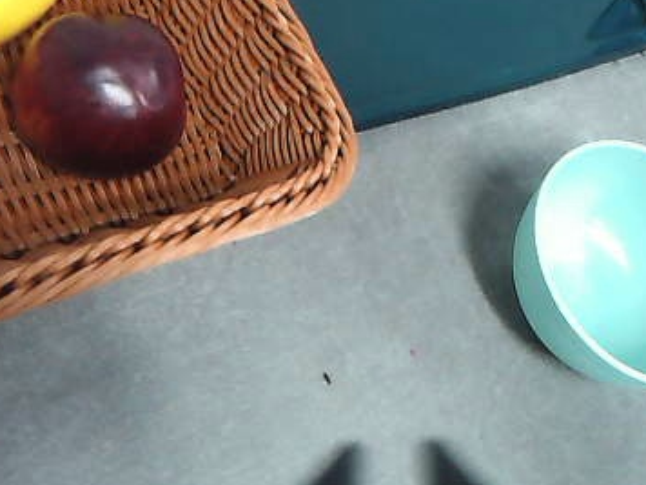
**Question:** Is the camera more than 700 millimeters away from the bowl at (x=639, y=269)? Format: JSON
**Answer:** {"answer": false}

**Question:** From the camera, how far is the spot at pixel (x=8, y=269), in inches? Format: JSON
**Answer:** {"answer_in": 10.6}

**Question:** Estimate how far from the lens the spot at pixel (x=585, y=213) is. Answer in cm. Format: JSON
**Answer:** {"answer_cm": 42.8}

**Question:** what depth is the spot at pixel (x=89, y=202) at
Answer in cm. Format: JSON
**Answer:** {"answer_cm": 34.3}

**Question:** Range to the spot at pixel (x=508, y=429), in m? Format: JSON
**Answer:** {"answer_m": 0.371}

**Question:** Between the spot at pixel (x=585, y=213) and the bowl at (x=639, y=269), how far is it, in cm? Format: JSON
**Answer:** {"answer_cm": 4.2}

